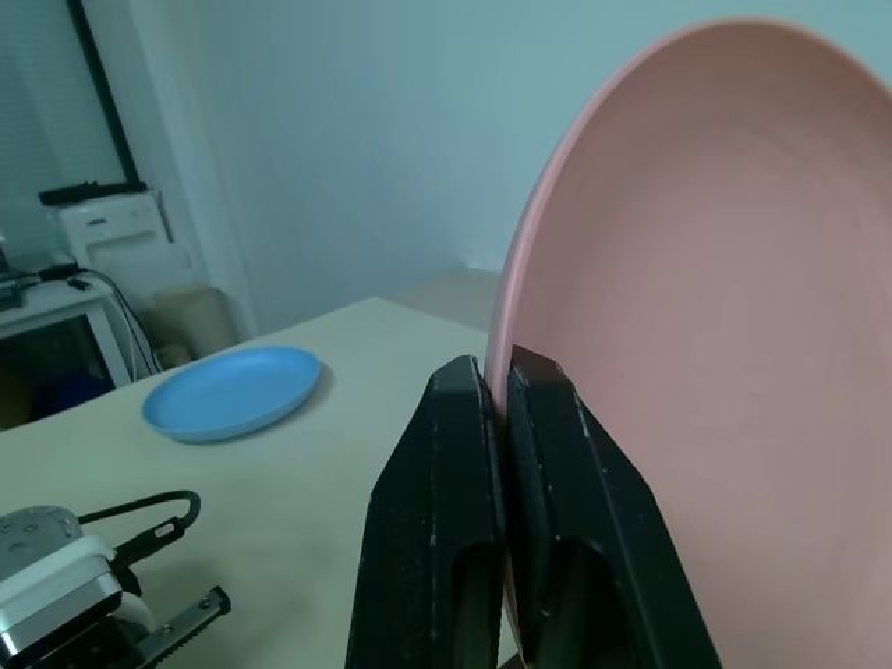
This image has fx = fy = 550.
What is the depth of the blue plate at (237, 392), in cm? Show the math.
Real size ≈ 19.6 cm
Edge pixels: (146, 423), (319, 365)
Apparent size = √((319 − 146)² + (423 − 365)²) = 182 px
Distance = focal length × real size ÷ apparent size = 550 × 19.6 ÷ 182 = 59.2 cm
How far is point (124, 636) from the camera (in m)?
0.230
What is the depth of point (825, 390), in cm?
15.1
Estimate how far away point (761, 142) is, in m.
0.141
